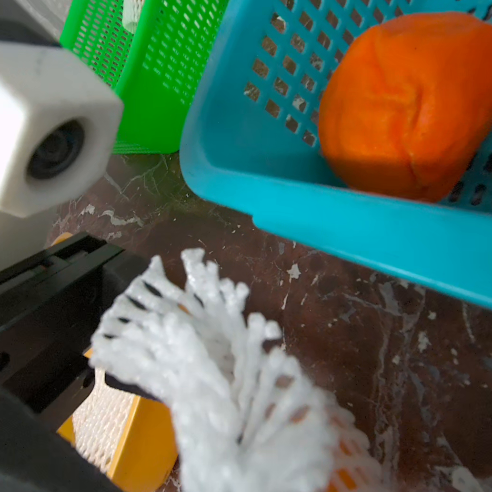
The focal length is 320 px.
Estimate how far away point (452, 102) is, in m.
0.12
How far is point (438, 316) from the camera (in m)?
0.15
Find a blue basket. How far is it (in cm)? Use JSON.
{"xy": [484, 247], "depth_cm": 6.3}
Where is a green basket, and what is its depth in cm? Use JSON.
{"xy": [150, 65], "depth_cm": 26.4}
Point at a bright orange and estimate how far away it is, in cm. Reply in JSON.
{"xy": [417, 88], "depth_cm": 11.7}
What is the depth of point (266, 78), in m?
0.15
